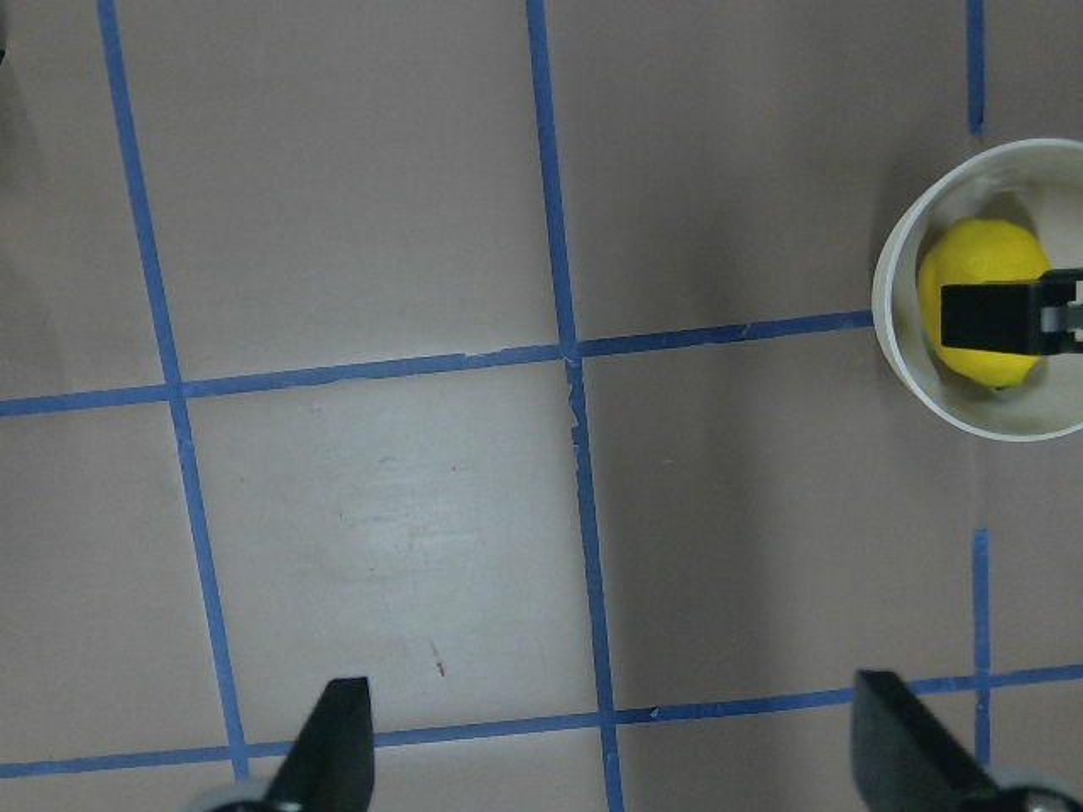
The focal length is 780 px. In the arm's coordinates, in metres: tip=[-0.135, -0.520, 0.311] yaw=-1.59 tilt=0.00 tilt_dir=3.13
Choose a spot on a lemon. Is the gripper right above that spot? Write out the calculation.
Lemon: at (978, 249)
Going straight down, the gripper lands at: (570, 442)
Error right in the picture: about 0.213 m
Error up in the picture: about 0.106 m
Picture right, in the arm's axes = (cos(yaw), sin(yaw)) = (cos(-1.59), sin(-1.59)) = (-0.019, -1.000)
Picture up, in the arm's axes = (-sin(yaw), cos(yaw)) = (1.000, -0.019)
Move = error right * picture right + error up * picture up = 0.213 * (-0.019, -1.000) + 0.106 * (1.000, -0.019) = (0.102, -0.215) m
Goal = tip + move = (-0.135, -0.520) + (0.102, -0.215) = (-0.033, -0.735) m
Length of the move = sqrt(0.102^2 + (-0.215)^2) = 0.238 m
Lined up (within 0.02 m)? 0.238 >= 0.02, so no
